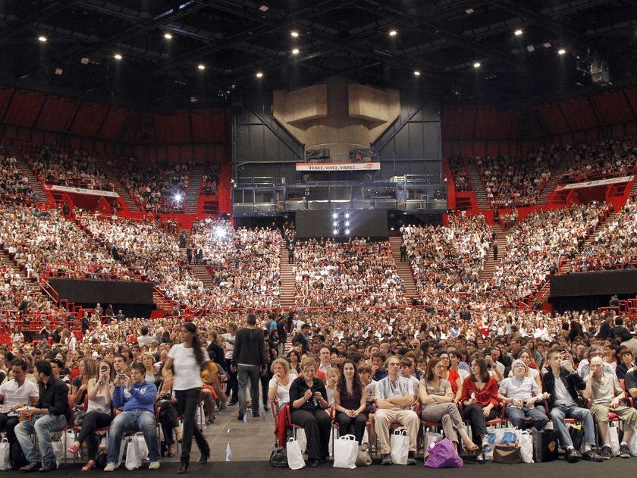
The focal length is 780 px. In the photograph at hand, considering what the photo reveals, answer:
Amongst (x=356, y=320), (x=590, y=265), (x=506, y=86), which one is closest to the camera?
(x=356, y=320)

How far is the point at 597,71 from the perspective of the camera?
35313mm

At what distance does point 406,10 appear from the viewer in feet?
105

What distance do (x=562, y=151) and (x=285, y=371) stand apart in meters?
37.7

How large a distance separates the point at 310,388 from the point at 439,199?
105 feet

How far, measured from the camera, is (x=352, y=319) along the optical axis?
85.6 ft

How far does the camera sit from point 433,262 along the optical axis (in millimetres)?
36429

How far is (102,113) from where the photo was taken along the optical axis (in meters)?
44.2

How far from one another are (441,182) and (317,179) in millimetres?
6630

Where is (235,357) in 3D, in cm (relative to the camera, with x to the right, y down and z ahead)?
(-143, 204, 1335)

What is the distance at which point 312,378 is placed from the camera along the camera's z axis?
9.73 metres

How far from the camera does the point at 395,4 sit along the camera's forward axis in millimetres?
31986

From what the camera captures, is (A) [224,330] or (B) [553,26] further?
(B) [553,26]

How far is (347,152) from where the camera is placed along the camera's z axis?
41861 mm

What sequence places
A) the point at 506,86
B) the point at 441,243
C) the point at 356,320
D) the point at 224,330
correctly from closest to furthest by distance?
the point at 224,330
the point at 356,320
the point at 441,243
the point at 506,86

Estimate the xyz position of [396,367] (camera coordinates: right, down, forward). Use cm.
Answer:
(100, 165, 999)

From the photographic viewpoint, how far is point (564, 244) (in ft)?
113

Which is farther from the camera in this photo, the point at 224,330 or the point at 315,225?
the point at 315,225

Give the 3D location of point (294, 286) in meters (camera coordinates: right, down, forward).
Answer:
(-1.07, 2.12, 34.83)

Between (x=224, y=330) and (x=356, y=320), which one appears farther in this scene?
(x=356, y=320)

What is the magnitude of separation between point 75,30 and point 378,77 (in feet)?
53.8

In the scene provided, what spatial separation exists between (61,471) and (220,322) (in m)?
14.1

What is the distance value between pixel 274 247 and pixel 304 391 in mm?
28513
